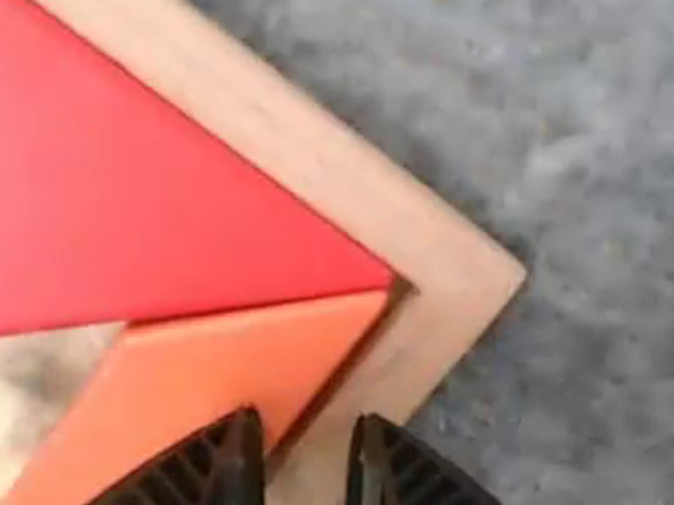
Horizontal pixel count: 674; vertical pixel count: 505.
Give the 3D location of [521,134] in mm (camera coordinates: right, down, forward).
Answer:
(24, -15, 119)

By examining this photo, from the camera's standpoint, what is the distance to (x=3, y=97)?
110mm

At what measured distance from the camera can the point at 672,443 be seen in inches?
5.11

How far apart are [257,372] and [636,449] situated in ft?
0.184

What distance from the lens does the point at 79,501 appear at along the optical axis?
12.6 centimetres

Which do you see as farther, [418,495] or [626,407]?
[626,407]

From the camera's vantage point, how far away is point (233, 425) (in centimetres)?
11.7

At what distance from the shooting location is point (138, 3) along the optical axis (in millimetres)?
109

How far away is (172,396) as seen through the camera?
12.2 centimetres

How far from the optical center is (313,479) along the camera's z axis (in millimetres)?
125

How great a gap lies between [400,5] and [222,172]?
30mm

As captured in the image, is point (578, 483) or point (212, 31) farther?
point (578, 483)

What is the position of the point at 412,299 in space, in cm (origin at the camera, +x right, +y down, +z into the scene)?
(1.0, 0.6, 11.9)

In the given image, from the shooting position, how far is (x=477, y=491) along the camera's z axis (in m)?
0.107

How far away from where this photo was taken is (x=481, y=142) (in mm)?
119

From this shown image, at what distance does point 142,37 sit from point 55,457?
0.057 meters

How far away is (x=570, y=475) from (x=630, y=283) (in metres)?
0.030

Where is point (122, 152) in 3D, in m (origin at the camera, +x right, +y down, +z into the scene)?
(-0.026, -0.012, 0.113)

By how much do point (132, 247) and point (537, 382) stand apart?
0.059 m
